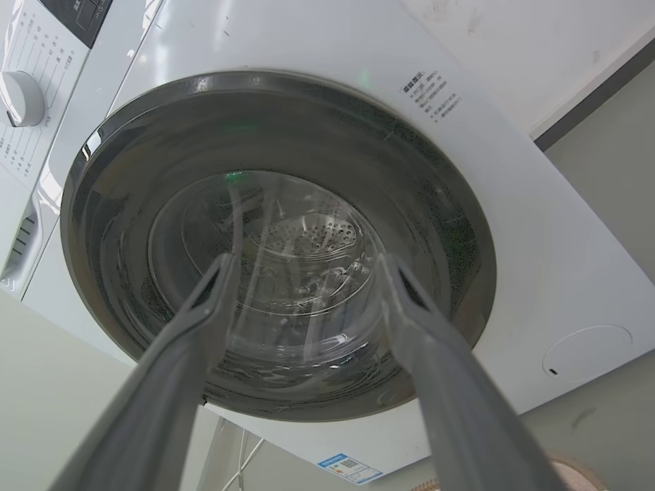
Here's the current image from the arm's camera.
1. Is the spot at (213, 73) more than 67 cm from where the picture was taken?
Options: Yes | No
No
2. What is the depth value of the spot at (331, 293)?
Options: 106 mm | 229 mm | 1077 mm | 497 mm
497 mm
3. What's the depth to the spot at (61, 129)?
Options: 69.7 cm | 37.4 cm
37.4 cm
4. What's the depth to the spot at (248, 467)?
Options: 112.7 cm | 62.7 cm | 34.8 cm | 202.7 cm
112.7 cm
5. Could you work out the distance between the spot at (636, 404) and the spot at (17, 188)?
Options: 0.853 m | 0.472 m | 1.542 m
0.853 m
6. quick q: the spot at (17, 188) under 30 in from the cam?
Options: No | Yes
Yes
